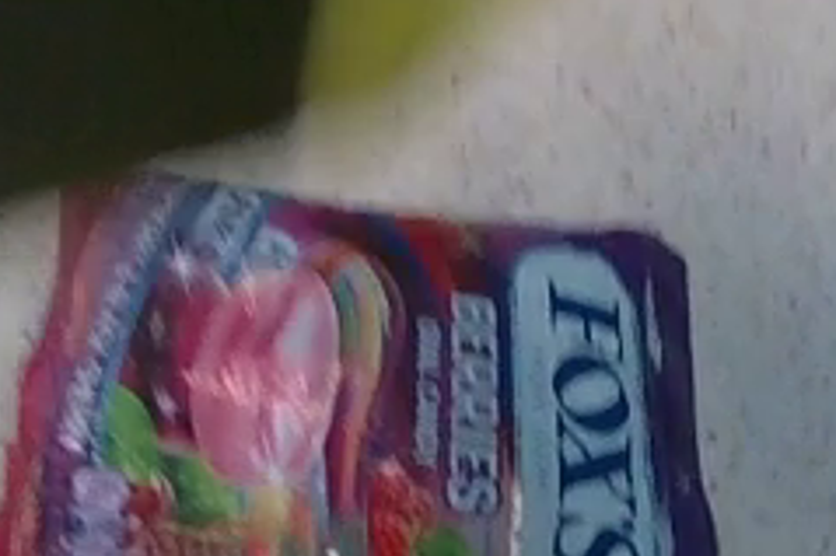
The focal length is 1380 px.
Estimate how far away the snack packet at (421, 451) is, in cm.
32.1
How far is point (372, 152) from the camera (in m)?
0.373
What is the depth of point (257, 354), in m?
0.302
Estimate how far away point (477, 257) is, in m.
0.321
